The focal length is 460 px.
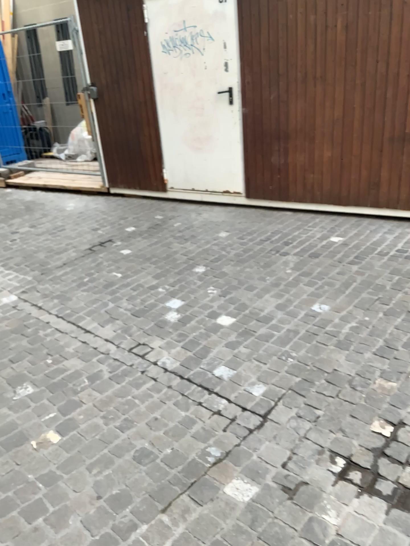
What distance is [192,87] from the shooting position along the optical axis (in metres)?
4.75

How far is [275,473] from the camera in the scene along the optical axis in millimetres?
1823

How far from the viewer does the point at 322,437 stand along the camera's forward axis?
1.99m

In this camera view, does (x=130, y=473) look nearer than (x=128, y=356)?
Yes

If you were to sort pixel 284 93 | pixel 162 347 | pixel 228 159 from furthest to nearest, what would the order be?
pixel 228 159, pixel 284 93, pixel 162 347

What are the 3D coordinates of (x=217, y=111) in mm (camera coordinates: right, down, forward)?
(142, -1616, 4719)

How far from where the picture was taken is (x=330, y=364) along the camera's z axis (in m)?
2.44

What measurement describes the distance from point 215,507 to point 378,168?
11.2ft

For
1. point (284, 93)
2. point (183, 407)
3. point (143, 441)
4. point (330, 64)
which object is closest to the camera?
point (143, 441)

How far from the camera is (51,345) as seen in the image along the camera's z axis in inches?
111

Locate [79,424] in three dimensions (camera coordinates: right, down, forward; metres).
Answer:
(-0.59, 0.74, 2.14)

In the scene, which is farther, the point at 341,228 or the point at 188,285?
the point at 341,228

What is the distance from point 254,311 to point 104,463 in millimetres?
1439

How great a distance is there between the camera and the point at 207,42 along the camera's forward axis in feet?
14.7

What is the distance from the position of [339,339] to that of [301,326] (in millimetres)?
253

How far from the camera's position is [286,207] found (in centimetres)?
483

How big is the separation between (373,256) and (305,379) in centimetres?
169

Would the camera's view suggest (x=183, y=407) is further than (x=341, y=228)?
No

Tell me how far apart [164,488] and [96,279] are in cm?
217

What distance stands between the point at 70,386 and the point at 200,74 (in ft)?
11.4

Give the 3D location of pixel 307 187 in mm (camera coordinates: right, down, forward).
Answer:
(1039, -798, 4586)

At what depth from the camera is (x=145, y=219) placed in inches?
194

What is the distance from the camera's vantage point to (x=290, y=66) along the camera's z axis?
4.18 meters
